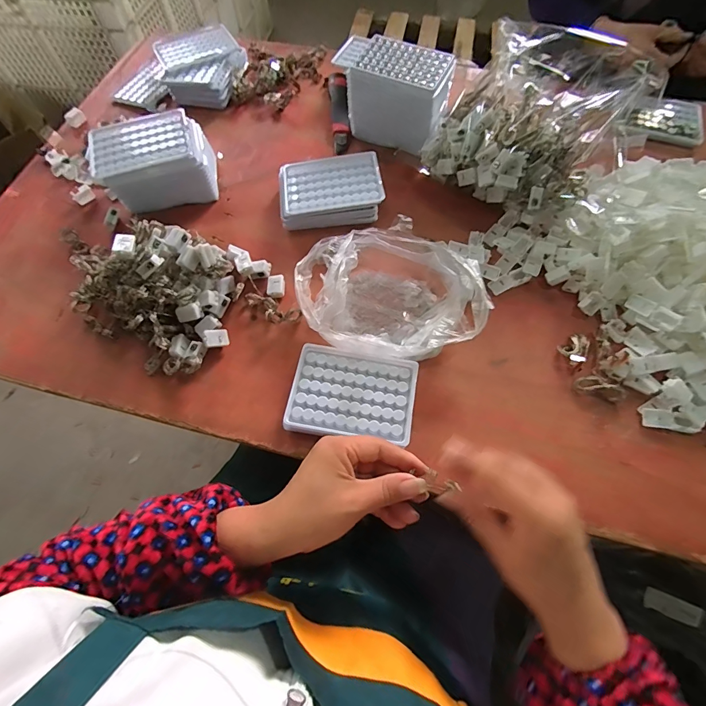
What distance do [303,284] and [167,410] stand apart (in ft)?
0.681

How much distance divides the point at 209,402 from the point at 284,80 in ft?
1.897

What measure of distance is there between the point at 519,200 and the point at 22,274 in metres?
0.658

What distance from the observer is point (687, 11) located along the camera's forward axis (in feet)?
2.335

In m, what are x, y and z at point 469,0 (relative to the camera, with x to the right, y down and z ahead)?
(0.510, -1.545, 1.673)

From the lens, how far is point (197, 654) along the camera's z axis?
235mm

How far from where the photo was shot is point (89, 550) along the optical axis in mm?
294

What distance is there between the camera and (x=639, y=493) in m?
0.376

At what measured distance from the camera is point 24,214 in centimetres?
55.5

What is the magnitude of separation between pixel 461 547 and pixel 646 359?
294mm

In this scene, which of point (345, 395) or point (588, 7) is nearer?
point (345, 395)

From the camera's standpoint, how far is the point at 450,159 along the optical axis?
0.509m

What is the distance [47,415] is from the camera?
3.090 ft

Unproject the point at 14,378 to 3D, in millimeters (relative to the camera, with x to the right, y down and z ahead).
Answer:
(-391, 30, 440)

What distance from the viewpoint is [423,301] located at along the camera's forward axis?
1.572ft

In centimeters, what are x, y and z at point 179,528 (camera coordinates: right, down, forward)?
(-13.3, 13.5, 29.2)

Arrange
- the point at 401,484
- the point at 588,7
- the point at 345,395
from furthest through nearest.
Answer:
the point at 588,7
the point at 345,395
the point at 401,484

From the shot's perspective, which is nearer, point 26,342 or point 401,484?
point 401,484

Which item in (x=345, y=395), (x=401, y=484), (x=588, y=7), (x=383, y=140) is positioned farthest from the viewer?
(x=588, y=7)

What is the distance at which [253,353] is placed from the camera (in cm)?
45.1

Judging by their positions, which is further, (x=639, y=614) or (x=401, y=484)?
(x=639, y=614)

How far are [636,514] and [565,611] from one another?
0.582ft

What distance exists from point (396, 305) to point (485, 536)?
0.279 meters
